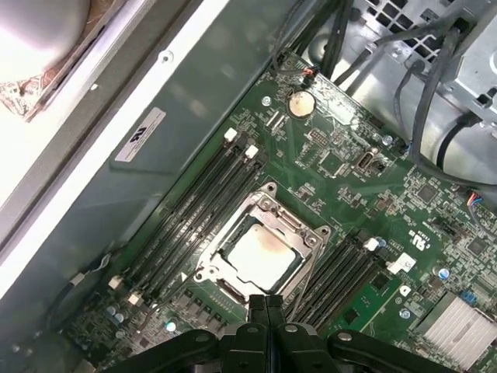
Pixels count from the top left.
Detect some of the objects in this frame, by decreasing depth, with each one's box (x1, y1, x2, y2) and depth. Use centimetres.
1. black cable: [290, 0, 339, 55]; 25.6 cm
2. black cable: [393, 60, 425, 142]; 25.3 cm
3. black ram slot: [141, 155, 245, 284]; 25.2 cm
4. black cable: [321, 0, 353, 78]; 25.2 cm
5. black ram slot: [128, 136, 246, 278]; 25.1 cm
6. white round object: [165, 321, 177, 332]; 24.9 cm
7. black ram slot: [153, 160, 262, 297]; 24.9 cm
8. green motherboard: [65, 71, 497, 373]; 24.8 cm
9. black cable: [436, 112, 481, 169]; 24.5 cm
10. metal cpu socket: [195, 183, 331, 304]; 24.2 cm
11. white round object: [288, 91, 316, 118]; 24.0 cm
12. silver heatsink: [418, 293, 497, 369]; 23.6 cm
13. black cable: [42, 248, 121, 331]; 23.2 cm
14. black cable: [468, 204, 497, 240]; 22.6 cm
15. black cable: [271, 0, 306, 75]; 21.6 cm
16. black cable: [334, 12, 460, 85]; 20.5 cm
17. black cable: [412, 28, 497, 190]; 17.4 cm

